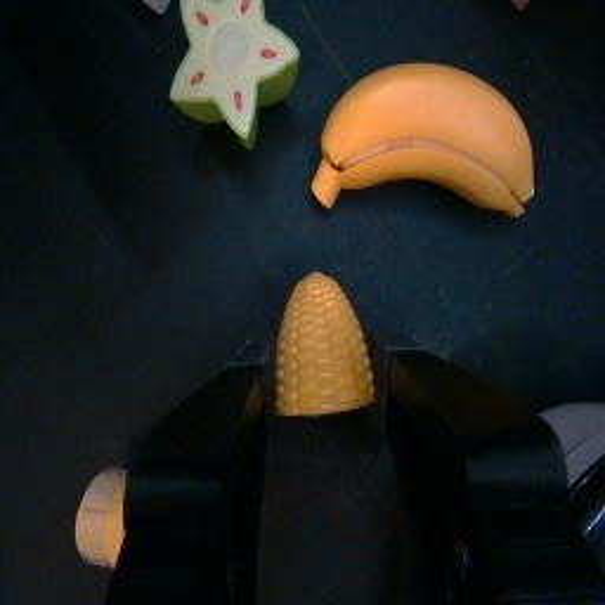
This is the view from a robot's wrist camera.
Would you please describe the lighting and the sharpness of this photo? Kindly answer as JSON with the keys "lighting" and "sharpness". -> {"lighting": "dim", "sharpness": "slightly soft"}
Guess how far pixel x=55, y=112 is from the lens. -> 0.167 metres
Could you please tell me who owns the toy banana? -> I'm sorry, but I can't tell from the photo who owns it.
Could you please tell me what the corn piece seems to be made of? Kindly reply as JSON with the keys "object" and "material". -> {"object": "corn piece", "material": "plastic"}
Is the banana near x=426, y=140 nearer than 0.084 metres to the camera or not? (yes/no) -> No
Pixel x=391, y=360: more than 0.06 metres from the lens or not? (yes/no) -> Yes
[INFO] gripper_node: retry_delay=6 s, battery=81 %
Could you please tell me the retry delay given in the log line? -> The retry delay given is 6 s.
